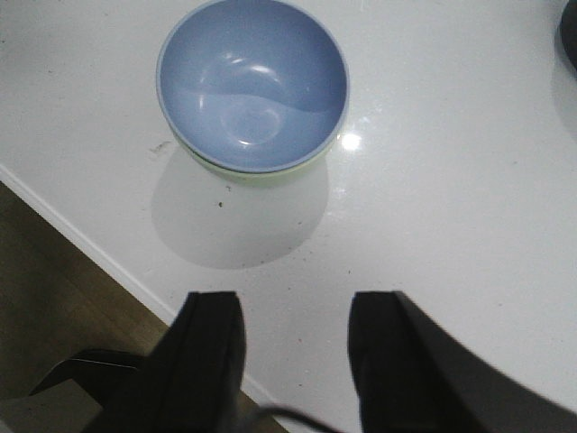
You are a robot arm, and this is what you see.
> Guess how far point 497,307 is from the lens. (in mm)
323mm
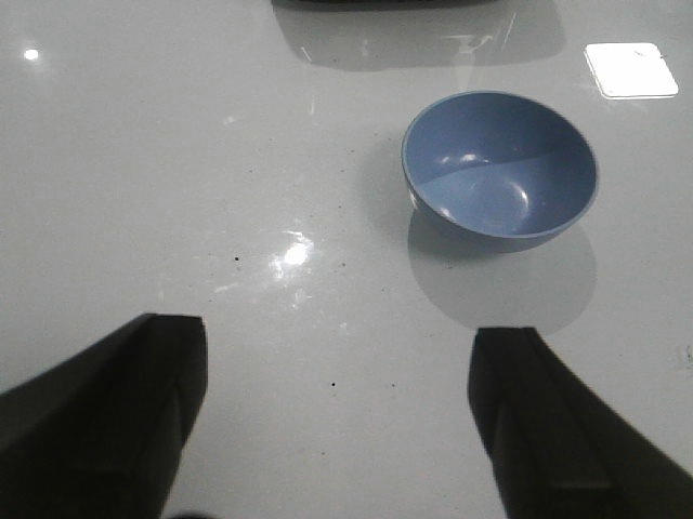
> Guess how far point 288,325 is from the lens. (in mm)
357mm
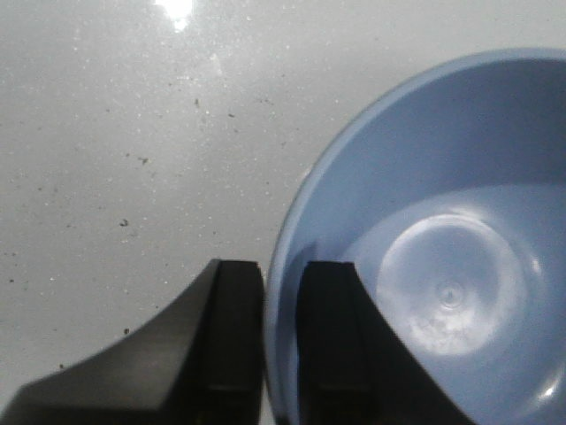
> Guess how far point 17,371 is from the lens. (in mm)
145mm
